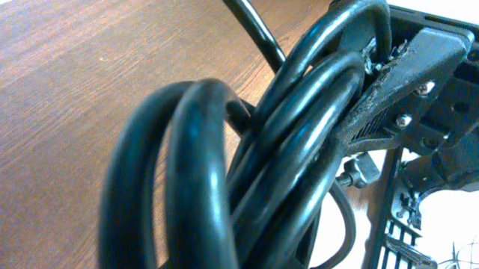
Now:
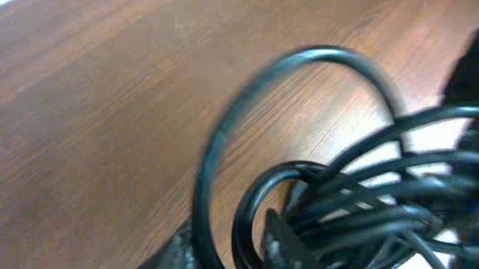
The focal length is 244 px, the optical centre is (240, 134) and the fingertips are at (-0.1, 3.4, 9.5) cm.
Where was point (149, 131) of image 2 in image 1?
[74, 162]
